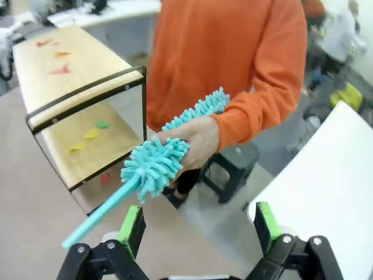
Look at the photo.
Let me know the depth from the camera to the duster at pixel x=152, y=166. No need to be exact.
12 inches.

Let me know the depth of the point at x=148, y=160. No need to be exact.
12 inches.

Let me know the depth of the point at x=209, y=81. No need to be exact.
22 inches.

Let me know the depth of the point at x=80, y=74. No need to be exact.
13 inches.

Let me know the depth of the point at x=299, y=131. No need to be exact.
89 inches.

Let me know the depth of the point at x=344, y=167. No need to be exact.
30 inches.

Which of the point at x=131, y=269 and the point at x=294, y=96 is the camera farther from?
The point at x=294, y=96.

